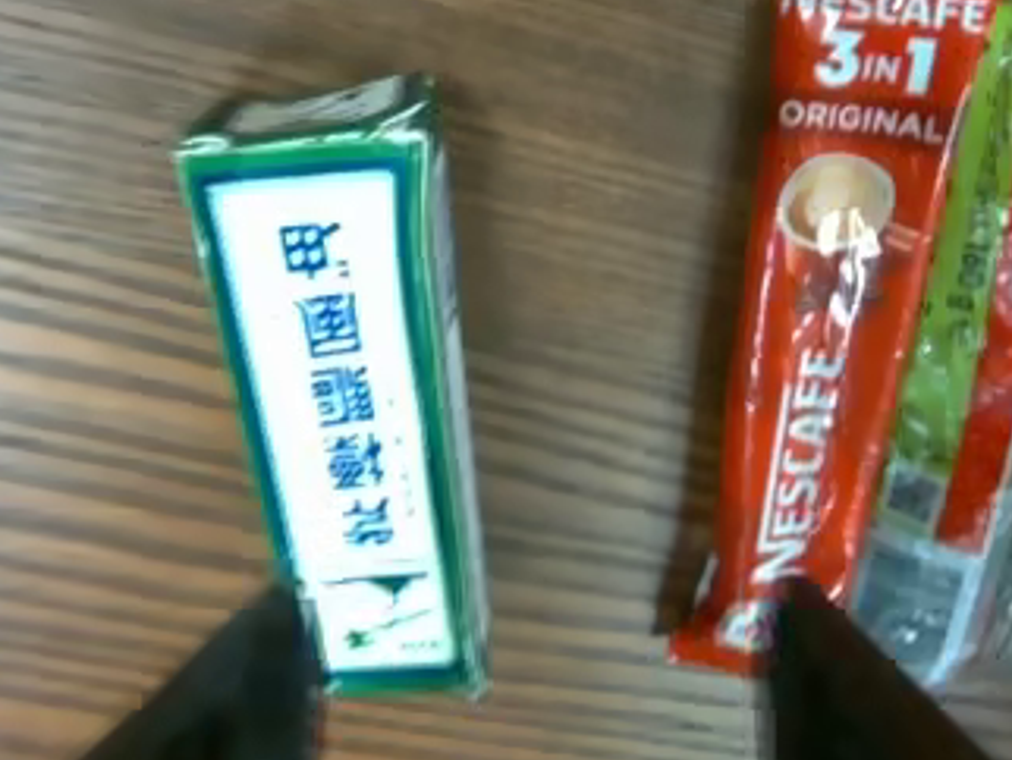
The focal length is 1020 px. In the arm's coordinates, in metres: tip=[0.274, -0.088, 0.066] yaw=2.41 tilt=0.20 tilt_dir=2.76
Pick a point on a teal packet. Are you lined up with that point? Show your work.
Teal packet: at (359, 538)
Spot straight below the gripper: (448, 294)
Gap right in the image ≈ -0.016 m
Gap up in the image ≈ -0.020 m
Image right, in the arm's axes = (cos(yaw), sin(yaw)) = (cos(2.41), sin(2.41)) = (-0.744, 0.668)
Image up, in the arm's axes = (-sin(yaw), cos(yaw)) = (-0.668, -0.744)
Move = gap right × image right + gap up × image up = -0.016 × (-0.744, 0.668) + (-0.020) × (-0.668, -0.744) = (0.025, 0.004) m
Target = tip + move = (0.274, -0.088) + (0.025, 0.004) = (0.299, -0.084) m
Distance to move = √(0.025² + 0.004²) = 0.025 m
Lined up (within 0.02 m)? 0.025 ≥ 0.02, so no
